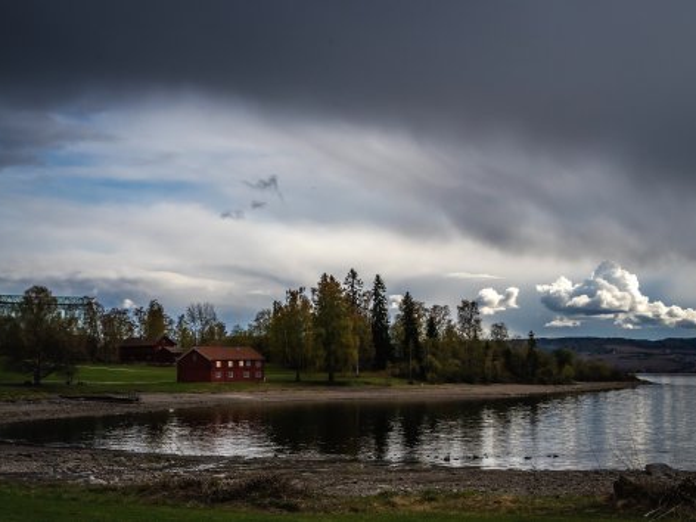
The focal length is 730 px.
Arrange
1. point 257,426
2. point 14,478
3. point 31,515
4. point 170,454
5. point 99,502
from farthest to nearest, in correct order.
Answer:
1. point 257,426
2. point 170,454
3. point 14,478
4. point 99,502
5. point 31,515

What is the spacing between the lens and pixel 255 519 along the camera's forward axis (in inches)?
798

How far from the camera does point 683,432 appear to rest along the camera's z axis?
213 feet

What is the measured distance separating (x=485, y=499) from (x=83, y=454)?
27.0 metres

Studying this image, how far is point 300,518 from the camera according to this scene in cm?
2122

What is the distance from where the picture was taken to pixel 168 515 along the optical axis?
20.7 m

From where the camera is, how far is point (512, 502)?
83.7ft

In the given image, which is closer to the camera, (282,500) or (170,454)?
(282,500)

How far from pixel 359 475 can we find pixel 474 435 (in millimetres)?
25468

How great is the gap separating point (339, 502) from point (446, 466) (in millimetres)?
17009

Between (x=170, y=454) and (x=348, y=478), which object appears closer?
(x=348, y=478)

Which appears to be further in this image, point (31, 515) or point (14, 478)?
point (14, 478)

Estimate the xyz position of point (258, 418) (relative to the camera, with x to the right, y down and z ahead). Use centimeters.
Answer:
(-866, 1533, 7208)

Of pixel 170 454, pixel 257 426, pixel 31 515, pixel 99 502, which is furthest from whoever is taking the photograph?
pixel 257 426

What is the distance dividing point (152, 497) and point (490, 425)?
48.4m

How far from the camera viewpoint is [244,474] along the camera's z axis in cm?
3579

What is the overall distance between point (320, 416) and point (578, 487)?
4411 cm

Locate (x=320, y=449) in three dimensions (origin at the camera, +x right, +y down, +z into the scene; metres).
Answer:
(-1.83, 12.80, 50.10)

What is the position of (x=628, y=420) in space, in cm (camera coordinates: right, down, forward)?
(2938, 1676, 7564)

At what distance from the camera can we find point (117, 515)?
20.3 meters

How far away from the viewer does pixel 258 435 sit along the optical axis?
188 feet

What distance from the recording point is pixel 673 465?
44.8m

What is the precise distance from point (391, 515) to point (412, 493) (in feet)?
22.8
